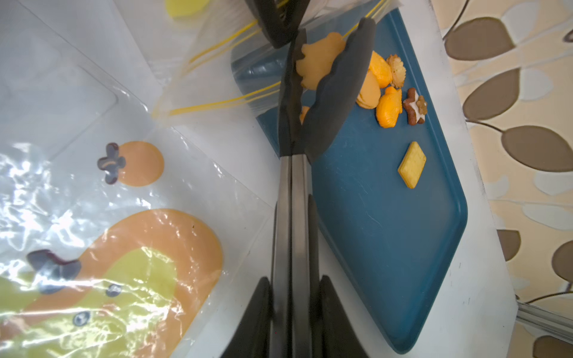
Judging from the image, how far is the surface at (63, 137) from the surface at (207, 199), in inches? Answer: around 3.5 in
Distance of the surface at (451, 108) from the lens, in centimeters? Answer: around 41.6 cm
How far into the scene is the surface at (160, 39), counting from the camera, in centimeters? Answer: around 14.7 cm
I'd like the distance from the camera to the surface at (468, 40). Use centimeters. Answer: around 36.7 cm
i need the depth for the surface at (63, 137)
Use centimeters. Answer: around 11.8 cm
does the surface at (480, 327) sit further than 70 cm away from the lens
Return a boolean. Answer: false
